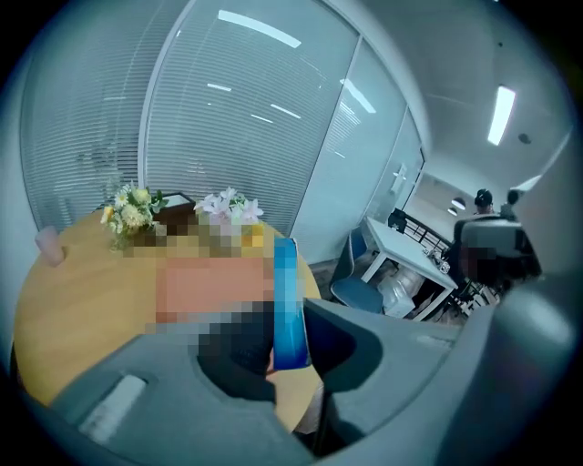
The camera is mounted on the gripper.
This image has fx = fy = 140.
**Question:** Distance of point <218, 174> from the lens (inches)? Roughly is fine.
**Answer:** Estimated at 28 in.

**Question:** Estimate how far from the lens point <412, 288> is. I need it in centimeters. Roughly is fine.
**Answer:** I'd say 175 cm.

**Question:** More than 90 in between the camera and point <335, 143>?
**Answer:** no

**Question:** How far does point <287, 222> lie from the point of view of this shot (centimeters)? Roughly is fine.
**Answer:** 119 cm.

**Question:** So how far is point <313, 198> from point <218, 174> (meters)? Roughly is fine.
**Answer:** I'd say 0.78 m.

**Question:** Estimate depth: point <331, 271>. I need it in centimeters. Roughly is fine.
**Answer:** Roughly 175 cm from the viewpoint.

